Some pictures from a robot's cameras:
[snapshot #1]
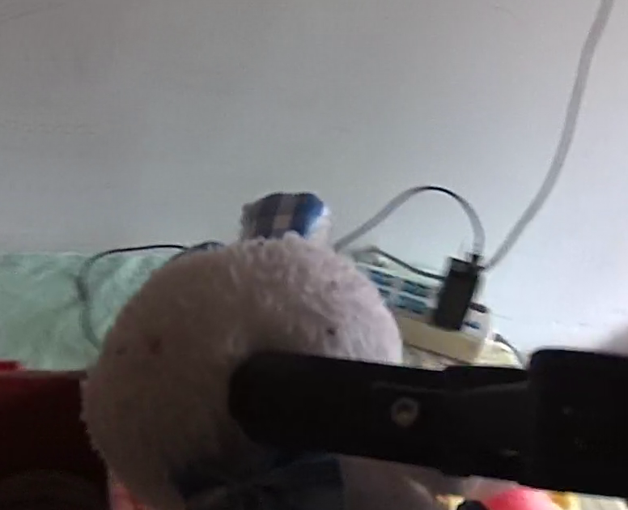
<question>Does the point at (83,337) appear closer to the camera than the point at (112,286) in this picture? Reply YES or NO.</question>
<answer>YES.</answer>
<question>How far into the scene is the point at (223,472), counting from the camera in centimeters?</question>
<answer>11.6</answer>
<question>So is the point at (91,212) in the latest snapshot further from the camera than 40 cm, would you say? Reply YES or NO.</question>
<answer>YES.</answer>
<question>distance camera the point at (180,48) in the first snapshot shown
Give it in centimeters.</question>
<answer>61.0</answer>
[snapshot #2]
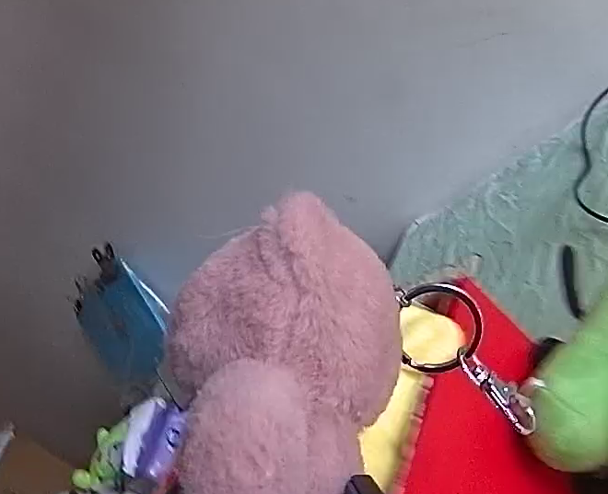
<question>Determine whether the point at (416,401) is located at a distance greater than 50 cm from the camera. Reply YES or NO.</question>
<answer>NO.</answer>
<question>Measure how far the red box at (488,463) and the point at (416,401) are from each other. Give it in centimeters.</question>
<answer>4.7</answer>
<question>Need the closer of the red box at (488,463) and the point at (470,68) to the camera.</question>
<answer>red box at (488,463)</answer>
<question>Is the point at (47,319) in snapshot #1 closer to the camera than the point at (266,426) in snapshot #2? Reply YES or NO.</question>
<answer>NO.</answer>
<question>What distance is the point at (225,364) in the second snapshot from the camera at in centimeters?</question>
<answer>13.9</answer>
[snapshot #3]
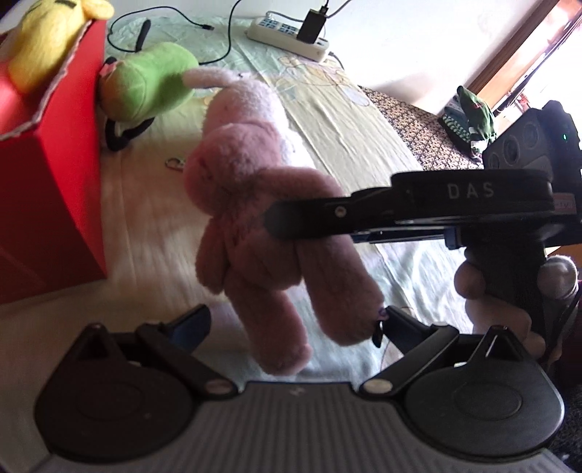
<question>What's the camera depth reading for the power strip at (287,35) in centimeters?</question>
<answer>40.3</answer>
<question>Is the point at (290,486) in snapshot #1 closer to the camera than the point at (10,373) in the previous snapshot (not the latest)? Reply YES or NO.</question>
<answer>YES.</answer>
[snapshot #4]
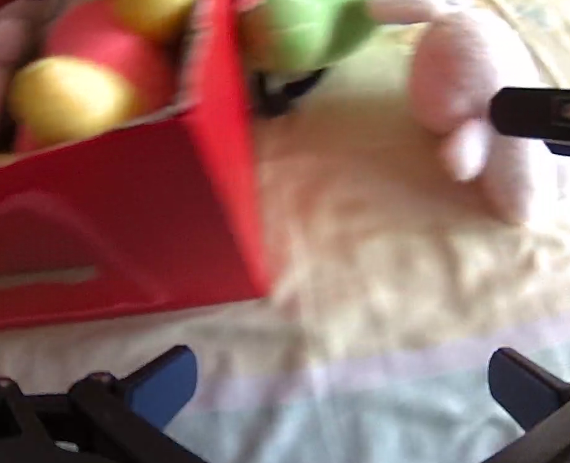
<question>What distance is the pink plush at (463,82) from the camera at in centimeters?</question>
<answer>21.1</answer>
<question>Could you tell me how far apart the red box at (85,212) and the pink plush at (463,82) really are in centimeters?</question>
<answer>18.3</answer>
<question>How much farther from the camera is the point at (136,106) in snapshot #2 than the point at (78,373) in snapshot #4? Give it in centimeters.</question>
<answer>67.0</answer>
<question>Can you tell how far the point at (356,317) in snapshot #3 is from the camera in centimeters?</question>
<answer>12.2</answer>
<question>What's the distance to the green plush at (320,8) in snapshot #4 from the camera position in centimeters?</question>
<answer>23.6</answer>
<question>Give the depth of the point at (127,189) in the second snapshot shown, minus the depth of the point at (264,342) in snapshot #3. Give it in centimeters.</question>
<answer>87.0</answer>
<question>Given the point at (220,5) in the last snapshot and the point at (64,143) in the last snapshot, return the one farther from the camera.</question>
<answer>point at (220,5) in the last snapshot</answer>
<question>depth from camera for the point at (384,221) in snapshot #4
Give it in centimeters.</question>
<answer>24.2</answer>
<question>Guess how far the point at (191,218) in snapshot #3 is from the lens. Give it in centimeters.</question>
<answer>19.8</answer>
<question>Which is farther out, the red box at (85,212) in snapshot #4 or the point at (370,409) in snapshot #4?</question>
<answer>point at (370,409) in snapshot #4</answer>
